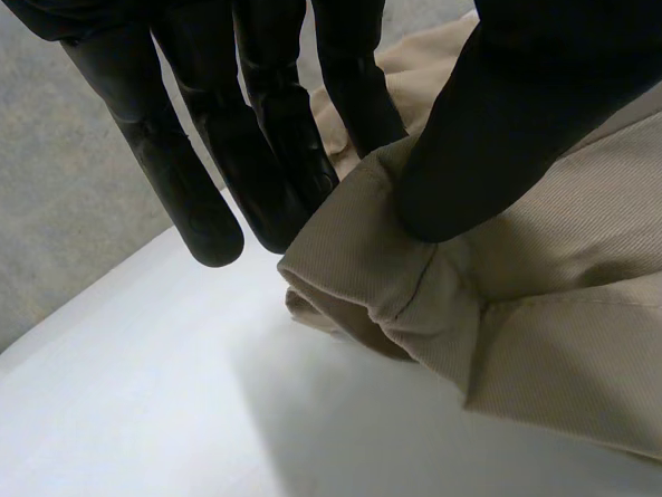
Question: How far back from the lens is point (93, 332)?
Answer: about 427 mm

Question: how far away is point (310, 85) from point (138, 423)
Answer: about 580 mm

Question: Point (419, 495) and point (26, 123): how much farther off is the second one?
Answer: about 431 mm

